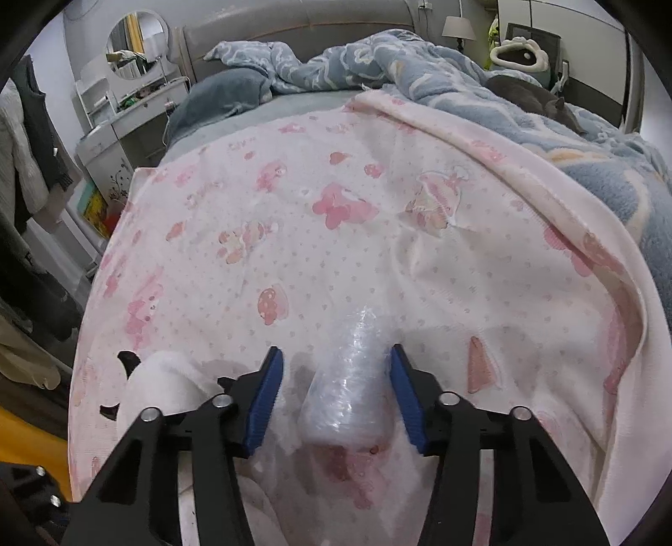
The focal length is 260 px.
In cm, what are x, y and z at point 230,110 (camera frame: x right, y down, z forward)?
(-33.6, -55.2, 64.2)

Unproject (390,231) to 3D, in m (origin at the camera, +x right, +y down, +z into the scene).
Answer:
(0.039, -0.037, 0.179)

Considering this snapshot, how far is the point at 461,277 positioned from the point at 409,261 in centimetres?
3.5

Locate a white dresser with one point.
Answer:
[129, 122]

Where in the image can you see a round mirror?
(137,50)

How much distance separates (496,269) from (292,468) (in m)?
0.156

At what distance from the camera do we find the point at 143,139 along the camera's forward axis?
1081 mm

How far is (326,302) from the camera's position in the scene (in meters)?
0.157

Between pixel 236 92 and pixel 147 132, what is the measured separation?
0.964m

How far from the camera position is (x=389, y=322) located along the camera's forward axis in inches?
5.32

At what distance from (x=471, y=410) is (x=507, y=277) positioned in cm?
9.4

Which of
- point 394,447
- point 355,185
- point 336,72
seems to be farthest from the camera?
point 336,72

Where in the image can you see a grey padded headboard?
(293,40)

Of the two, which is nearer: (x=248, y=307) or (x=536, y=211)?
(x=536, y=211)

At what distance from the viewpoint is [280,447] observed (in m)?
0.107

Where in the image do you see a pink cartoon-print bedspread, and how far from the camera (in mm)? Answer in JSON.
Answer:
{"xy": [378, 251], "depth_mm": 171}

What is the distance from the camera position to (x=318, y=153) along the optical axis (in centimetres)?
30.2

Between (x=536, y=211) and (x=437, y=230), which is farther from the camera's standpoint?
(x=437, y=230)

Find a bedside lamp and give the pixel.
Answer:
[460,27]

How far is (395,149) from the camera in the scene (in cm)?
22.4

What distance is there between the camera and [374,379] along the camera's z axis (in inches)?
4.18

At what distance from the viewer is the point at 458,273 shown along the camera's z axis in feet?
0.479

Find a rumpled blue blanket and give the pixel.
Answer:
[420,63]
